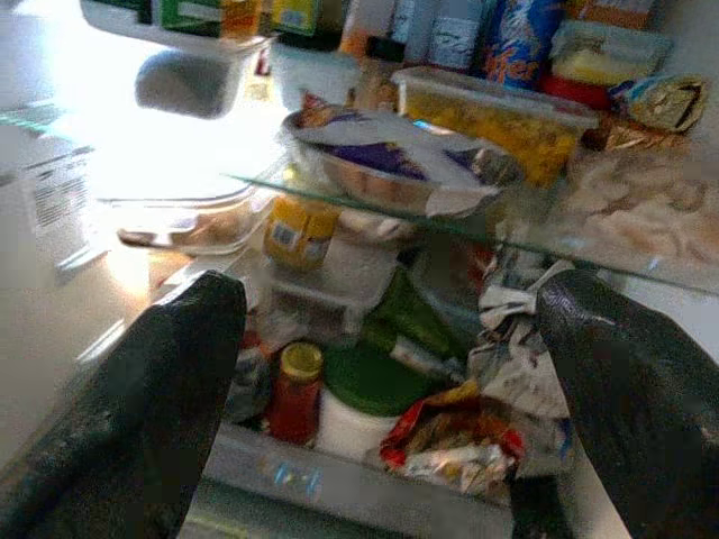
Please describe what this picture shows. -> The picture shows the inside of a well-stocked refrigerator, with containers, jars and packages on a glass shelf and in the space below it, and two dark gripper fingers in the foreground.
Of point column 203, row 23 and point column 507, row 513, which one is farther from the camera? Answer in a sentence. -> Point column 507, row 513 sits farther back.
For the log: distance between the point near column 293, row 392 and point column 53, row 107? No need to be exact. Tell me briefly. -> About 29 centimeters, straight-line.
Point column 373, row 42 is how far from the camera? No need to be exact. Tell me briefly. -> Estimated at 42 centimeters.
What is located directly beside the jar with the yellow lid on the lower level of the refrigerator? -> A white tub with a green lid is next to it.
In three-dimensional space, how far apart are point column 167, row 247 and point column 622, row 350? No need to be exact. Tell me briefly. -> About 37 centimeters.
